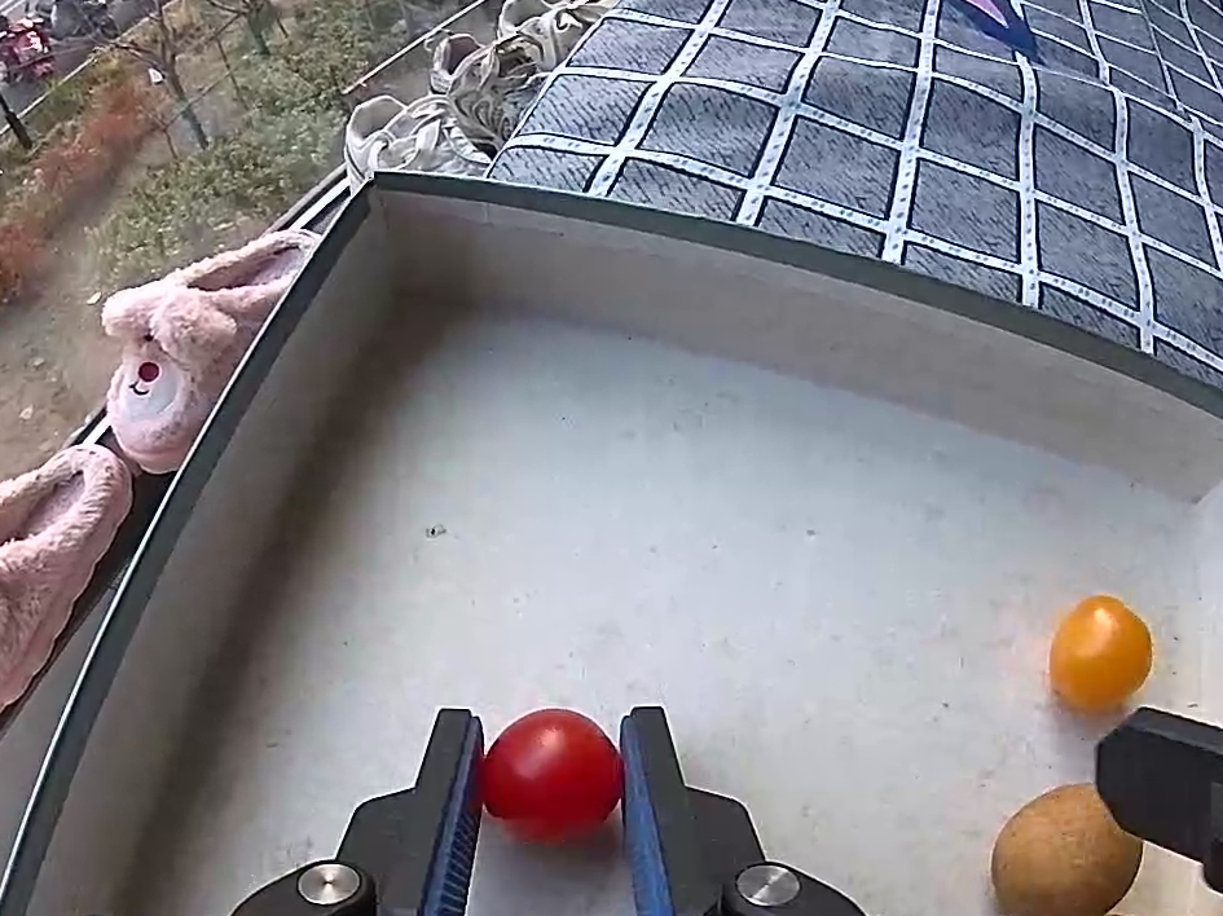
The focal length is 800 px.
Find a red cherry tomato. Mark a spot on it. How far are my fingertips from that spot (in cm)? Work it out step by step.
Where the fingertips would meet: pixel (552, 736), depth ≈ 13.1 cm
Red cherry tomato: pixel (548, 773), depth ≈ 11.1 cm
Ahead = object depth - fingertip depth = 11.1 - 13.1 = -2.0 cm
Right of the fingertips ≈ -0.1 cm
Down from the fingertips ≈ 0.0 cm
Distance = √(ahead² + right² + down²) = √((-2.0)² + (-0.1)² + 0.0²) = 2.0 cm
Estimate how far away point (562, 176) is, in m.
0.201
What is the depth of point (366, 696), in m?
0.139
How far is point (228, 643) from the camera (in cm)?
14.3
